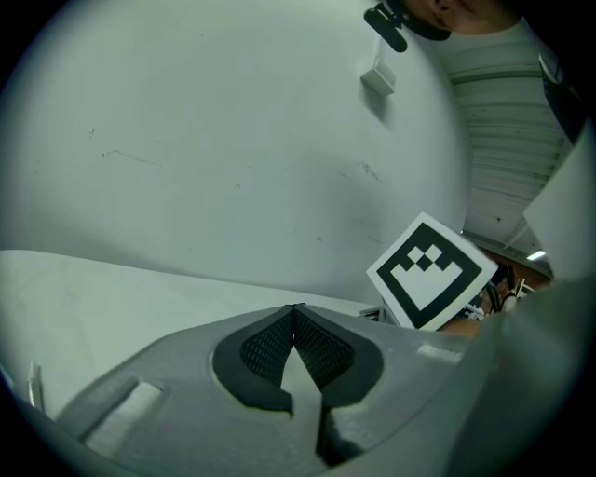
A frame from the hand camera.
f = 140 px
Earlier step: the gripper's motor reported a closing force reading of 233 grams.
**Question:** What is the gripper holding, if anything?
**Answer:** Nothing that can be seen

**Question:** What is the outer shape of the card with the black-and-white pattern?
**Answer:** Square, tilted like a diamond

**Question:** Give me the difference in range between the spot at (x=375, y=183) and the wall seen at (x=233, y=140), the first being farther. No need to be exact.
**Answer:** 129 mm.

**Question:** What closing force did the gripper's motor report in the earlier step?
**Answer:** The motor reported a closing force of 233 grams.

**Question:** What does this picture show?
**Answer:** A fisheye view over a gripper facing a pale wall and a white surface, with a black-and-white marker on the right and part of a person at the top.

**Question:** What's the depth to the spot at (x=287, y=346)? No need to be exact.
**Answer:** The depth is 94 mm.

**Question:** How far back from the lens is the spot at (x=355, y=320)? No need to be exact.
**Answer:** It's roughly 75 mm from the lens.

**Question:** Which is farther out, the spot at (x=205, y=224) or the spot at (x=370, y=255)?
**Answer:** Probably the spot at (x=370, y=255).

